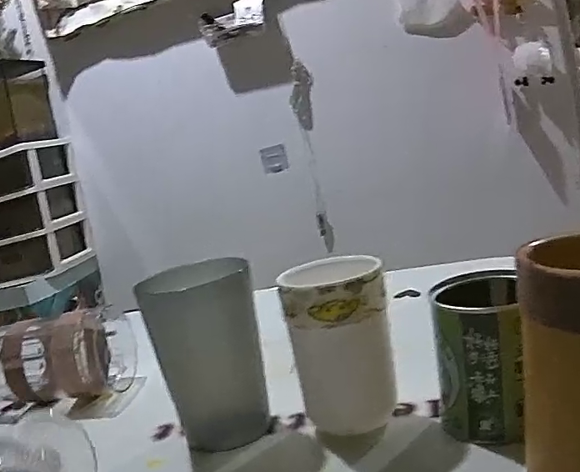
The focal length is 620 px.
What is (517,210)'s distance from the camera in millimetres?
1268

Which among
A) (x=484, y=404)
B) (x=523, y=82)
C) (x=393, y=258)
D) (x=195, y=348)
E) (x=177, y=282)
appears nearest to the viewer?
(x=484, y=404)

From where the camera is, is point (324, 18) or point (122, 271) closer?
point (324, 18)

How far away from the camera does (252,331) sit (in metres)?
0.38

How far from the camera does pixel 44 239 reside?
4.024 feet

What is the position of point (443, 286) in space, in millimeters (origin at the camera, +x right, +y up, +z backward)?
(95, -29, -374)

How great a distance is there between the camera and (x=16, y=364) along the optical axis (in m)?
0.49

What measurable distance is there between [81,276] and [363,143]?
69.2 centimetres

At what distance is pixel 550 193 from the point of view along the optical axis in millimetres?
1250

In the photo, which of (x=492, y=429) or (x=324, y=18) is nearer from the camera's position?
(x=492, y=429)

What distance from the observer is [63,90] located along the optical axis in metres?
1.38

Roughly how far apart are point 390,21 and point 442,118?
22.8 cm

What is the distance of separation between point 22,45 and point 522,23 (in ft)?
3.70

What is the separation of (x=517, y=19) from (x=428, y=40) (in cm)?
19.6

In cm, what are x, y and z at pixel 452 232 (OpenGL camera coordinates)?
(34.8, 1.5, -130.2)

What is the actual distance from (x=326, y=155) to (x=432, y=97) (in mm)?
258

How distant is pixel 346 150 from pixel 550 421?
1095mm

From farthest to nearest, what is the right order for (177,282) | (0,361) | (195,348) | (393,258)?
(393,258) → (0,361) → (177,282) → (195,348)

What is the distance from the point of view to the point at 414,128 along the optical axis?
1.28 meters

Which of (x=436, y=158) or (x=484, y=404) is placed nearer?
(x=484, y=404)

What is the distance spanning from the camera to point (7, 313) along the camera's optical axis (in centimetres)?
116.8

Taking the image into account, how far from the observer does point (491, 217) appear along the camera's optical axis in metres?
1.28

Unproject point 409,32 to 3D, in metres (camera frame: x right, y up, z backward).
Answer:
(0.250, 0.429, -1.235)
